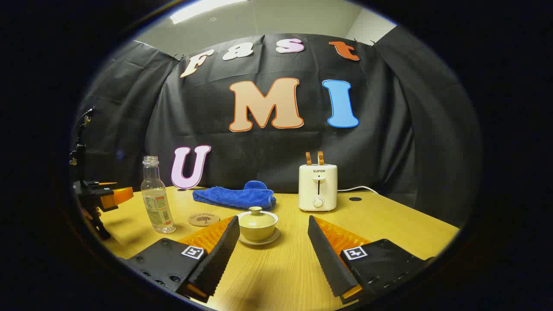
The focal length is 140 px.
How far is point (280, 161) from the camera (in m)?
0.712
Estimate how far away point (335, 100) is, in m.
0.631
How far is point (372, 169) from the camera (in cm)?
59.0
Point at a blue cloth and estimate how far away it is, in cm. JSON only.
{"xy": [235, 196], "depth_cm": 51.2}
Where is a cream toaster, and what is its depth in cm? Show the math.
Location: (318, 186)
Edges: (298, 187), (337, 187)
Size in the image = 337 - 298 = 39 px
True size ~ 12.6 cm
Distance from the camera = focal length * true size / size in the image = 140 * 12.6 / 39 = 45.2 cm
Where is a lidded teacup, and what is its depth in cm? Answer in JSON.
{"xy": [258, 225], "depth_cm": 22.5}
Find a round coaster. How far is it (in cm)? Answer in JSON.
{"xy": [204, 219], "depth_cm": 33.0}
